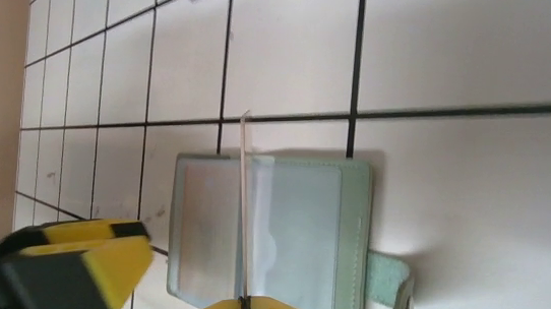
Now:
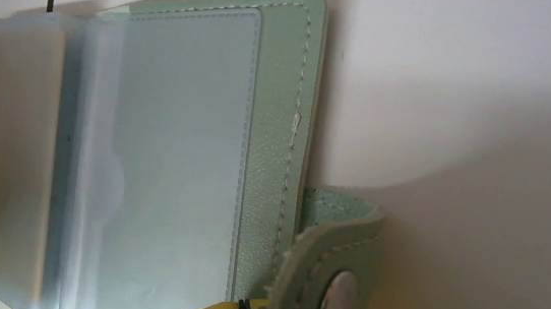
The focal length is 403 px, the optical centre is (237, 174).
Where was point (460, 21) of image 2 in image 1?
[422, 170]
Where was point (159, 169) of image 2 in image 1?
[287, 237]
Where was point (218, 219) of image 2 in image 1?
[319, 262]
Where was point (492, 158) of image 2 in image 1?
[441, 233]
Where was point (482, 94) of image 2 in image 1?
[434, 203]
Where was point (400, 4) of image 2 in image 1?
[397, 160]
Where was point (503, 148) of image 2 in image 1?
[445, 229]
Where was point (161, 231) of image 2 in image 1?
[290, 269]
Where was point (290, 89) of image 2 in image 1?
[349, 200]
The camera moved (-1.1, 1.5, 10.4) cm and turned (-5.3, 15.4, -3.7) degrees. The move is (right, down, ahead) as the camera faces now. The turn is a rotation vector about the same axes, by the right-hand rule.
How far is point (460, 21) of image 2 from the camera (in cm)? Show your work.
In image 1: (422, 170)
Lens distortion: small
Without the rotation = (422, 170) rotated by (5.3, -15.4, 3.7) degrees = (304, 142)
Disparity in x = 304 − 460 = -156 px
Pixels from centre = 304 − 237 = 67 px
Depth = (focal length × move right − pixels from centre × move ahead) ÷ disparity = (403 × (-1.1) − 67 × 10.4) ÷ (-156) = (-443.3 − 696.8) ÷ (-156) = -1140.1 ÷ (-156) = 7.3 cm
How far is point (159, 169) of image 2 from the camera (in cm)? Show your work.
In image 1: (287, 237)
Lens distortion: small
Without the rotation = (287, 237) rotated by (5.3, -15.4, 3.7) degrees = (175, 199)
Disparity in y = 199 − 169 = 30 px
Pixels from centre = 199 − 174 = 25 px
Depth = (focal length × move down − pixels from centre × move ahead) ÷ disparity = (403 × 1.5 − 25 × 10.4) ÷ 30 = (604.5 − 260) ÷ 30 = 344.5 ÷ 30 = 11.5 cm
